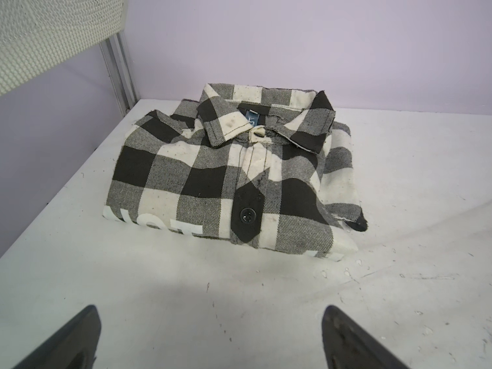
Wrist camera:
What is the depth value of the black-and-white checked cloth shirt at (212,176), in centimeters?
The depth is 21.3 centimeters.
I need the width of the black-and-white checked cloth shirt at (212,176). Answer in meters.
I'd put it at 0.242 meters.
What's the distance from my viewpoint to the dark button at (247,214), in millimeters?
181 millimeters from the camera.
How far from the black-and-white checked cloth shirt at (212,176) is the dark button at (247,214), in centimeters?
About 5.4 centimeters.
